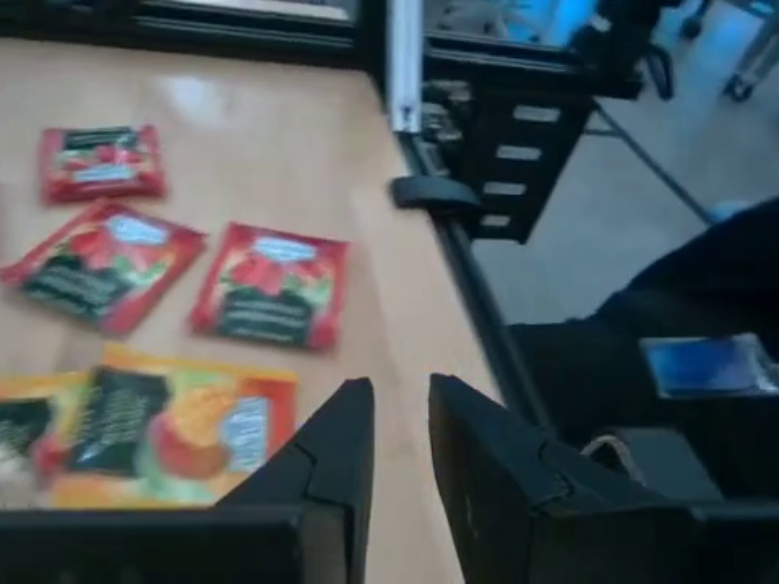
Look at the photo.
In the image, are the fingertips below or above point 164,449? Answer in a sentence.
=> In the image, the fingertips are above point 164,449.
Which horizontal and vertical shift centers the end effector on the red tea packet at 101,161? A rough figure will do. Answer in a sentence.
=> In the wrist camera view, aligning the jaws with the red tea packet at 101,161 takes a move of 0.15 m left and 0.03 m up.
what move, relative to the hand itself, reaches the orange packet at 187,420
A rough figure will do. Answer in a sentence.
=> My fingers reach the orange packet at 187,420 once I move 0.07 m left, 0.05 m down and 0.07 m forward.
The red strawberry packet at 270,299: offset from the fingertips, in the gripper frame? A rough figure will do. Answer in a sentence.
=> The hand-frame displacement from the fingertips to the red strawberry packet at 270,299 is 0.05 m left, 0.03 m down and 0.13 m forward.
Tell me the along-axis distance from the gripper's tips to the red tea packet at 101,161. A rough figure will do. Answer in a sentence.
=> To be level with the red tea packet at 101,161, the gripper must still advance 0.21 m.
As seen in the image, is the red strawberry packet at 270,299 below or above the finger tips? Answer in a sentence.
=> In the image, the red strawberry packet at 270,299 is above the finger tips.
